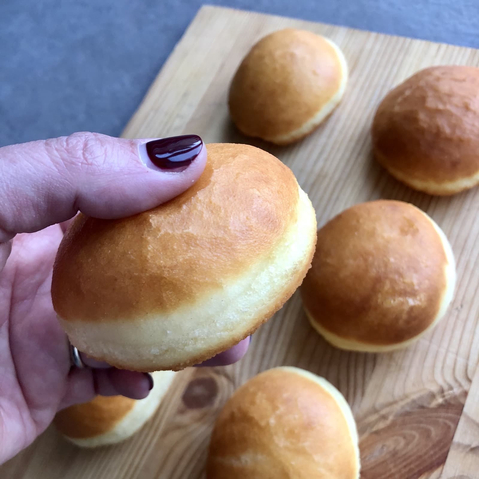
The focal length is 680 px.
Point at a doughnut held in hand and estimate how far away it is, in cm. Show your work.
Location: (188, 266)
Opposite edges: (67, 333), (308, 199)
Apparent size = sqrt((308 - 67)**2 + (333 - 199)**2) = 276 px
Real size ~ 7.6 cm
Distance from the camera = focal length * real size / apparent size = 680 * 7.6 / 276 = 18.7 cm
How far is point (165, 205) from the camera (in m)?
0.194
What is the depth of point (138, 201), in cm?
19.4
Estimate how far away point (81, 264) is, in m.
0.191
